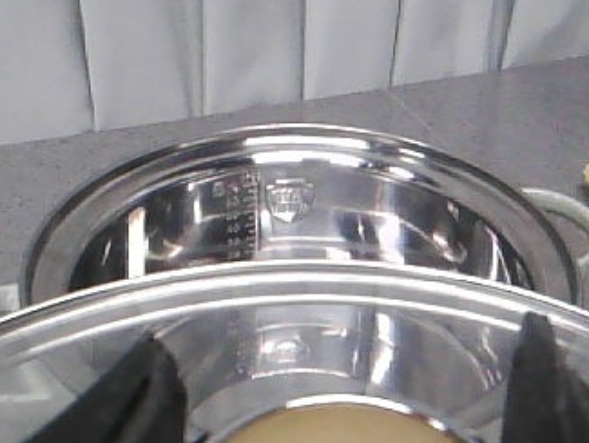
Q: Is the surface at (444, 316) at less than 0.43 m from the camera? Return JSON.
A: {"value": true}
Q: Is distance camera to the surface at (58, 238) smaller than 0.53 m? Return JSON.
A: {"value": true}
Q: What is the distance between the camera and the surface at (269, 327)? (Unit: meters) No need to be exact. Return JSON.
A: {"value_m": 0.19}
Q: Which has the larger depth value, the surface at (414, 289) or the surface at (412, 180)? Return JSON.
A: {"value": "surface at (412, 180)"}
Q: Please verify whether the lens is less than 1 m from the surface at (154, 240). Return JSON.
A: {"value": true}
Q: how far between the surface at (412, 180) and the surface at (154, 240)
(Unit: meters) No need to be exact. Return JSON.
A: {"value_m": 0.14}
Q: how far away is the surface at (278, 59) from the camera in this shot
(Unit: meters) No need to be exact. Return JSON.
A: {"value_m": 0.81}
